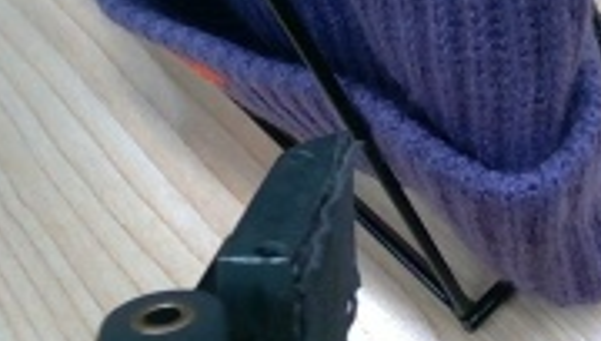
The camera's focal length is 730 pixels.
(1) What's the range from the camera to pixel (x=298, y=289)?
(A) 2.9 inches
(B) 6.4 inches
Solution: (A) 2.9 inches
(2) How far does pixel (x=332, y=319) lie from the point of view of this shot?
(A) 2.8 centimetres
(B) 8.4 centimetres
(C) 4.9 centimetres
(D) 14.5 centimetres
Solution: (B) 8.4 centimetres
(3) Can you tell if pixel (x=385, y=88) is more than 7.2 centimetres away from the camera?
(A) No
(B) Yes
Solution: (B) Yes
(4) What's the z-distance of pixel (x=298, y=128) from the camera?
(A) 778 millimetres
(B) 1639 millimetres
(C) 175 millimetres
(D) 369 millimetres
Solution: (C) 175 millimetres
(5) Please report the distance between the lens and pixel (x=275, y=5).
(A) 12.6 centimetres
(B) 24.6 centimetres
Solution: (A) 12.6 centimetres
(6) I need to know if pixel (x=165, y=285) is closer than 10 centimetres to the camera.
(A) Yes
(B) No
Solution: (B) No
